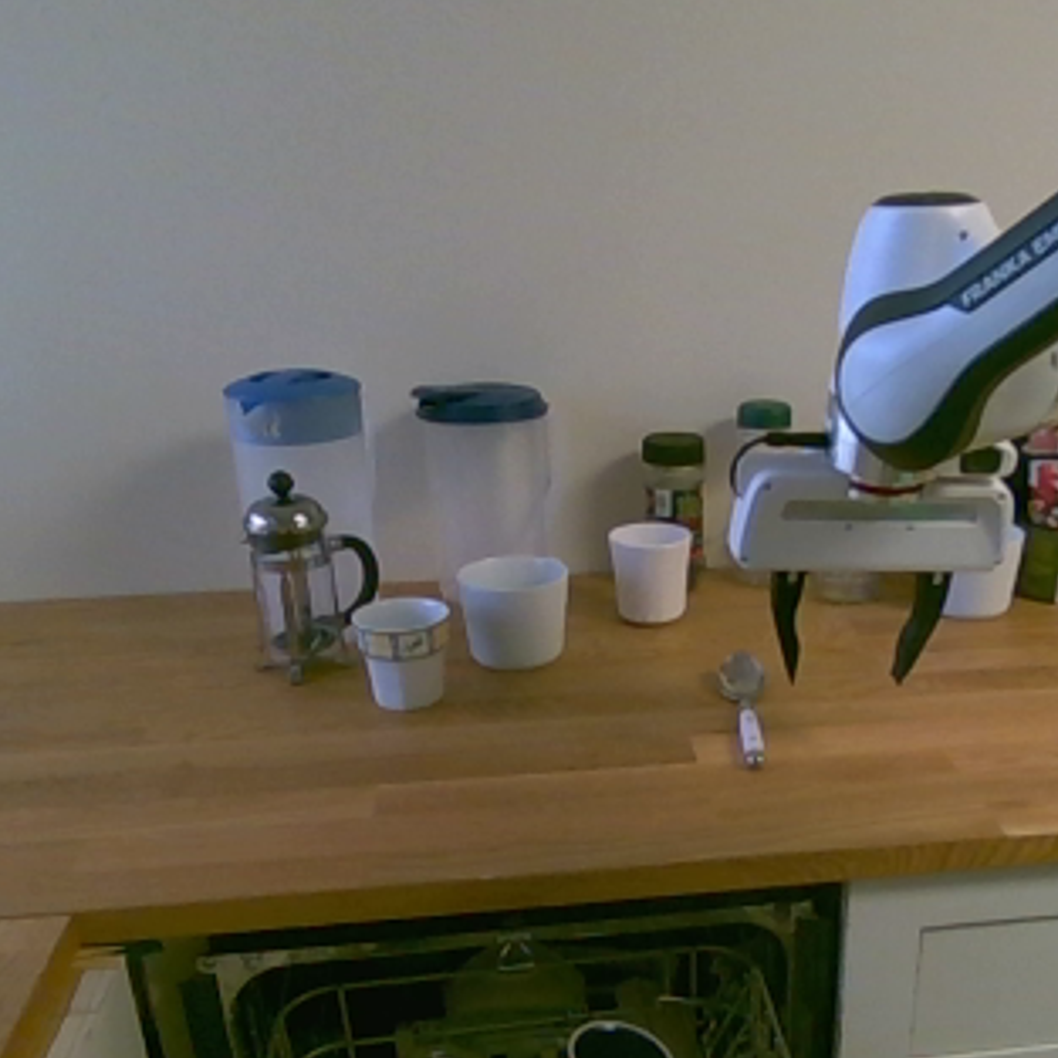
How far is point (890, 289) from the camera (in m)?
0.84
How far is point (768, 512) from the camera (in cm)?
93.6
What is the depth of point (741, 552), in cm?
95.1
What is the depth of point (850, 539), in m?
0.95
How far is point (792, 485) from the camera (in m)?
0.93
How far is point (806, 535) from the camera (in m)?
0.95
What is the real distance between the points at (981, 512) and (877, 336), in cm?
23.4
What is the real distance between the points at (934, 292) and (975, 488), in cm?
22.6
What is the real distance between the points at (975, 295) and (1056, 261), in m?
0.05
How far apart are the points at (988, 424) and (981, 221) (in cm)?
14.8
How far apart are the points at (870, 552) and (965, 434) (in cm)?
20.6
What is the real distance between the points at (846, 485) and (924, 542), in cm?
7.5
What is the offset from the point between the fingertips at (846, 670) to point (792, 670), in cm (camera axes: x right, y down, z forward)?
-4.3, 0.1, -1.8
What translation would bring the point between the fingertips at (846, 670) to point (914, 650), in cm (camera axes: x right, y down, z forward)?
4.9, -1.5, -1.6
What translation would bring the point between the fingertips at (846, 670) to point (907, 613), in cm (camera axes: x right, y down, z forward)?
4.3, -4.2, -2.3
